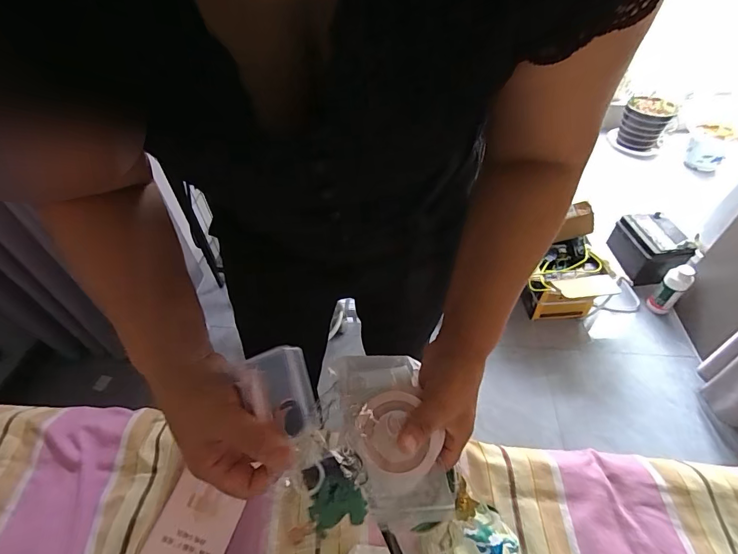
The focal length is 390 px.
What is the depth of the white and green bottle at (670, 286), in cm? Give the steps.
Endpoints: (691, 265), (651, 311)
Actual size: about 19.9 cm
Size in pixels = sqrt((691 - 651)^2 + (311 - 265)^2) = 61 px
Depth = focal length * actual size / size in pixels = 390 * 19.9 / 61 = 127.2 cm
